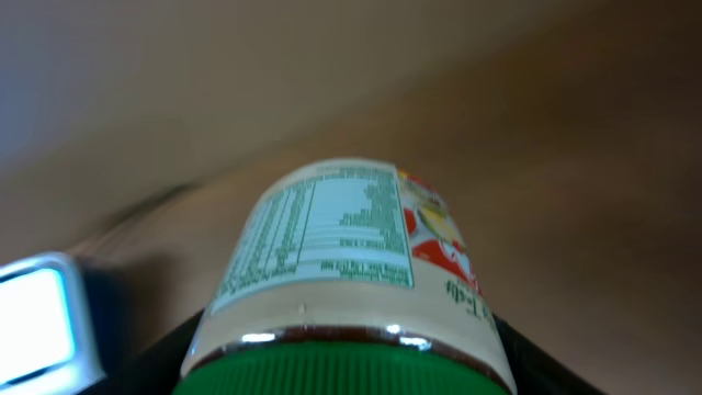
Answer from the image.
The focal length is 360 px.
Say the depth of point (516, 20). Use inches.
14.2 inches
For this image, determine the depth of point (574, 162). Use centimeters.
30.9 centimeters
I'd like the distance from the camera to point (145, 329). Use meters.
0.330 meters
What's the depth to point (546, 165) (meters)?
0.313 meters
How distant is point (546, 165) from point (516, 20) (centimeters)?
16.0 centimeters
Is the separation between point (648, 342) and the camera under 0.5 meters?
Yes
